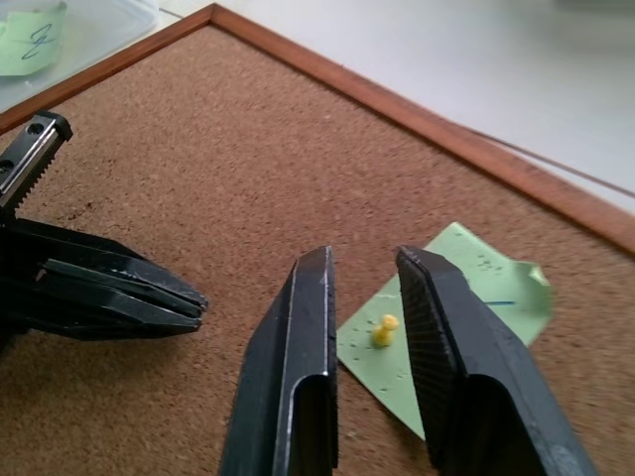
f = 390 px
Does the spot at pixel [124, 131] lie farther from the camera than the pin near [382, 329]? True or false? True
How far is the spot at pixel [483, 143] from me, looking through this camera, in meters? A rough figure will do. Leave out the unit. 0.19
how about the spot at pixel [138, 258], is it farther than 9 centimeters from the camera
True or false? True
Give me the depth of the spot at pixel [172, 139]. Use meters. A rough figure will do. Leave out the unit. 0.22
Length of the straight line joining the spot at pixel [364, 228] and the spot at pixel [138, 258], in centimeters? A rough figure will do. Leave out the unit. 9
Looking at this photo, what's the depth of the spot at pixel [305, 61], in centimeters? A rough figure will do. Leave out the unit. 25
